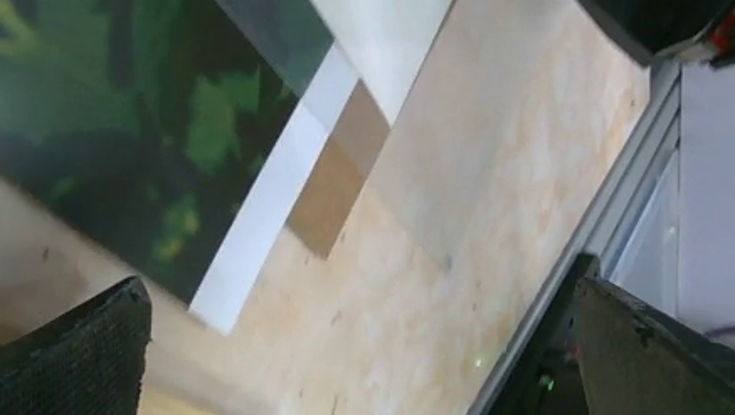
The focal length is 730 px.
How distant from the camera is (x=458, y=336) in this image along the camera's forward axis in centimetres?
31.7

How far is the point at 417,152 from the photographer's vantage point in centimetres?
26.1

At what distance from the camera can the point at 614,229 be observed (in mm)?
485

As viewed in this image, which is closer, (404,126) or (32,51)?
(32,51)

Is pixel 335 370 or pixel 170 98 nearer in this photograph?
pixel 170 98

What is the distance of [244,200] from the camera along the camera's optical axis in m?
0.191

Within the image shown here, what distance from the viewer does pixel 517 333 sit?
373 mm

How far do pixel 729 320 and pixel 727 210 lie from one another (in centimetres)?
13.1

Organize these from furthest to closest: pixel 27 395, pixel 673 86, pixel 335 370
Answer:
pixel 673 86 > pixel 335 370 > pixel 27 395

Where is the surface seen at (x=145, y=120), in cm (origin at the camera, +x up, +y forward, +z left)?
(1.9, 16.0, 4.9)

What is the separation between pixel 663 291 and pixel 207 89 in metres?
0.554

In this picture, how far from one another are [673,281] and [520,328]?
35.4cm

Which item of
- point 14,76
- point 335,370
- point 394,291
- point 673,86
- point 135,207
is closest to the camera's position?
point 14,76

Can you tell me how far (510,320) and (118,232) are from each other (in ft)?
0.806

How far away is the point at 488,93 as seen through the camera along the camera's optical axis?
300 millimetres

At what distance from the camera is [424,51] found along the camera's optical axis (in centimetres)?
25.3

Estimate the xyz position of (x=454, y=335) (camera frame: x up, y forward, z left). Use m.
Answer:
(-0.055, 0.312, -0.037)

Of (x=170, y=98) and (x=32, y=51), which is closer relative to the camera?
(x=32, y=51)

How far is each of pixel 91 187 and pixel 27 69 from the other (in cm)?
2.8

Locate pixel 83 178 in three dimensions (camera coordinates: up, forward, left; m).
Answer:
(0.006, 0.149, 0.059)

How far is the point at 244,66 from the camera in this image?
182 millimetres

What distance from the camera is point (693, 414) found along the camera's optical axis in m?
0.096

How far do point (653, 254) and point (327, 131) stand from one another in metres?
0.442
